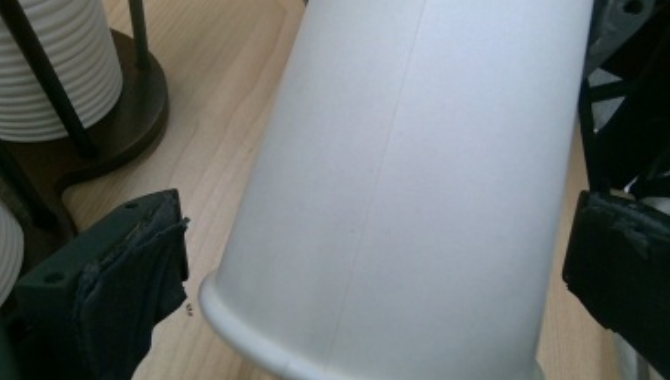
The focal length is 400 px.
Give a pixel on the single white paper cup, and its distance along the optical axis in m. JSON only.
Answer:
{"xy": [404, 200], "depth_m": 0.053}

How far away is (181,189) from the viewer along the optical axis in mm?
201

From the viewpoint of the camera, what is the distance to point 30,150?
18.0 cm

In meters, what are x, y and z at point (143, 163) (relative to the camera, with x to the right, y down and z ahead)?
(-0.099, -0.014, 0.204)

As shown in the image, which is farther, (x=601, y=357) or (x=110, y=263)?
(x=601, y=357)

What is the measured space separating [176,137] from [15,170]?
0.282 feet

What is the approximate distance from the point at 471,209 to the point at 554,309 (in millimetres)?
202

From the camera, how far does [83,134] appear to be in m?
0.174

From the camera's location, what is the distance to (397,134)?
54 millimetres

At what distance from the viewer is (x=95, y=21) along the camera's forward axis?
0.560 ft

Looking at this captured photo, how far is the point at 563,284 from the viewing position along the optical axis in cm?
22.6

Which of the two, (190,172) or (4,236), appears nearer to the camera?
(4,236)

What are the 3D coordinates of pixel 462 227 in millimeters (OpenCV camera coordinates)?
(17, 5, 53)

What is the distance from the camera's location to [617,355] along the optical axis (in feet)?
0.689

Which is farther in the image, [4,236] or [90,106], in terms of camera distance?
[90,106]

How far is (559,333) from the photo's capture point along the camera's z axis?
8.19 inches

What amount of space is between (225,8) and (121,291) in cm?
27.0

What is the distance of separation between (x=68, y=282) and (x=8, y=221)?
0.130 meters
